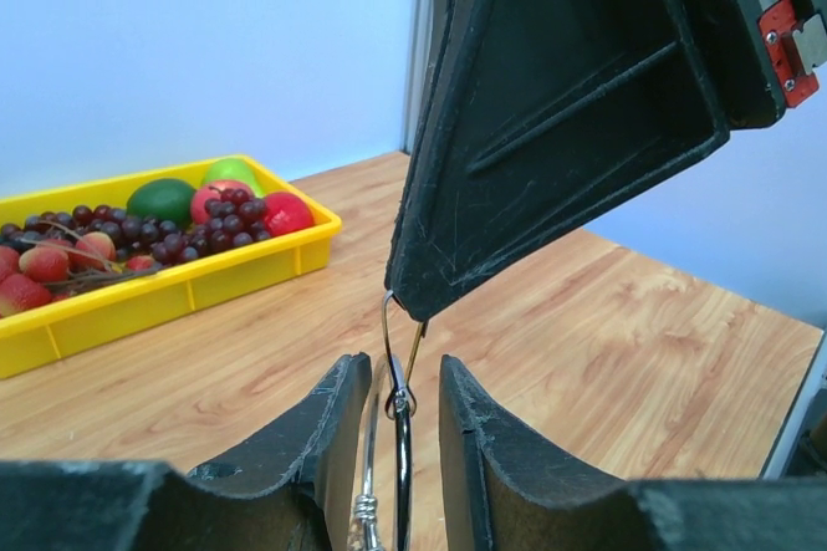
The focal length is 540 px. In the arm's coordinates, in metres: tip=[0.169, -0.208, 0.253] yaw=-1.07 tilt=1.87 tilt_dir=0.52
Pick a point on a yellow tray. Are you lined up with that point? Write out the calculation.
Yellow tray: pixel (19, 342)
Going straight down, the gripper lands at: (398, 366)
Gap right in the picture ≈ -0.308 m
Gap up in the picture ≈ 0.237 m
Picture right, in the arm's axes = (cos(yaw), sin(yaw)) = (cos(-1.07), sin(-1.07)) = (0.480, -0.877)
Picture up, in the arm's axes = (-sin(yaw), cos(yaw)) = (0.877, 0.480)
Move = gap right × picture right + gap up × picture up = -0.308 × (0.480, -0.877) + 0.237 × (0.877, 0.480) = (0.060, 0.384) m
Goal = tip + move = (0.169, -0.208) + (0.060, 0.384) = (0.229, 0.176) m
Distance to move = √(0.060² + 0.384²) = 0.389 m
Lined up (within 0.02 m)? 0.389 ≥ 0.02, so no
